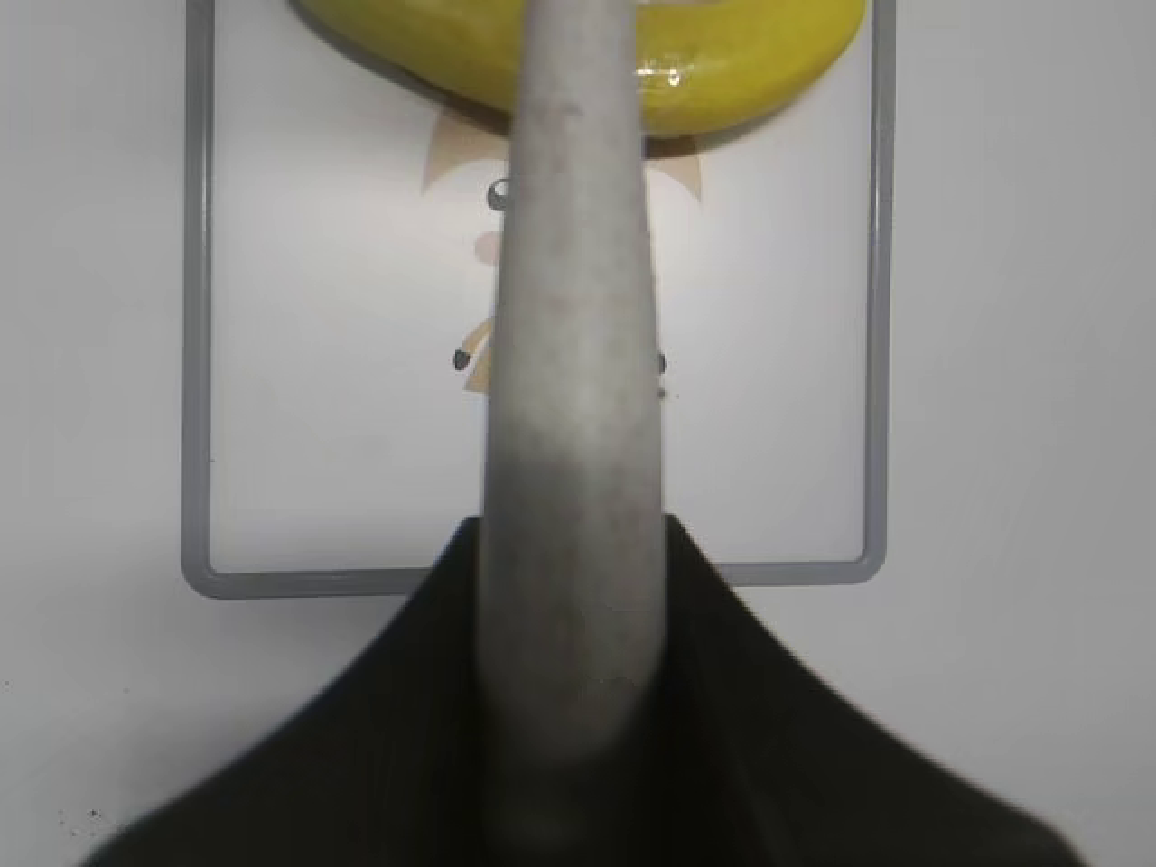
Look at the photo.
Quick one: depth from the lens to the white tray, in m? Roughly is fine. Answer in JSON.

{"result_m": 0.27}

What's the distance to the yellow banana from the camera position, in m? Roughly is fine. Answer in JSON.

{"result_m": 0.25}

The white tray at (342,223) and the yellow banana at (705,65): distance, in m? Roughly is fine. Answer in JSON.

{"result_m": 0.12}

